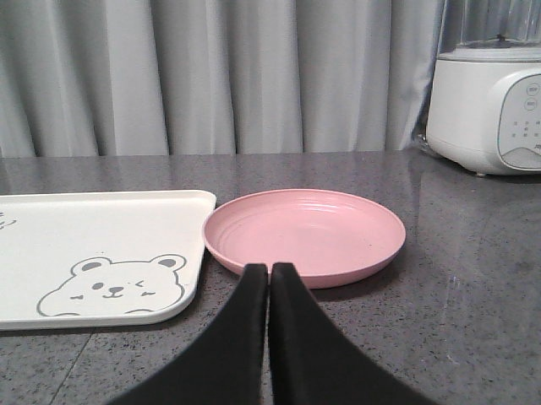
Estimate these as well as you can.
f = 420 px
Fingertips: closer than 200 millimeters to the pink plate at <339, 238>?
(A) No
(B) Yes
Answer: A
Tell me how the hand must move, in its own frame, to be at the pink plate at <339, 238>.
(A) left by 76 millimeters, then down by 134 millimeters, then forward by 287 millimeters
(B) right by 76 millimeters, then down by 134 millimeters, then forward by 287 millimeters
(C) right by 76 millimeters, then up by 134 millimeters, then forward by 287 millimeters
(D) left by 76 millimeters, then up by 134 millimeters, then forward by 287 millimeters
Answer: B
